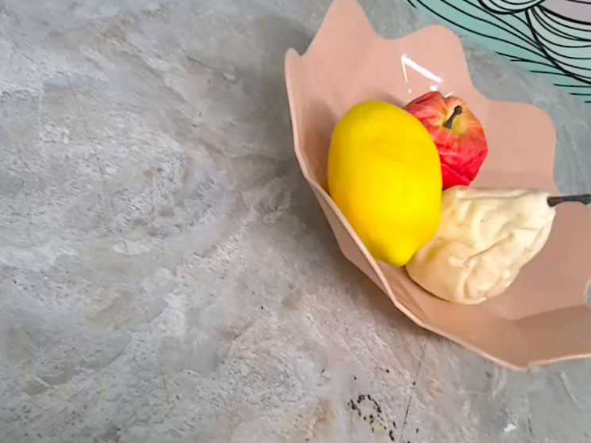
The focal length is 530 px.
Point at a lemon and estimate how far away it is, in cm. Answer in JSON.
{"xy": [380, 164], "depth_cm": 26.6}
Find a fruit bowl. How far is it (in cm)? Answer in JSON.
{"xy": [539, 325], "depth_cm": 32.8}
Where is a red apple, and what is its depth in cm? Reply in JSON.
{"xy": [444, 115], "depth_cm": 32.9}
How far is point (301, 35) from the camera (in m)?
0.426
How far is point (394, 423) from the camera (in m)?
0.290
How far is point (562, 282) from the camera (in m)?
0.356
